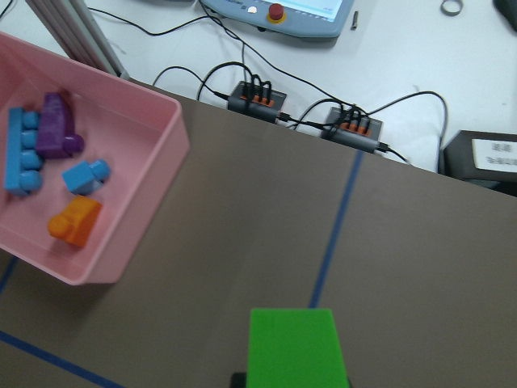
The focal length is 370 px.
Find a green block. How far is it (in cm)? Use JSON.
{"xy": [292, 347], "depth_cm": 13.2}
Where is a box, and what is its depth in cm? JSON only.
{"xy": [136, 207], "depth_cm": 45.1}
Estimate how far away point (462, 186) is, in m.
0.51
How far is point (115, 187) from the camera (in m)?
0.54
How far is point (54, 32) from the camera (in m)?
0.49
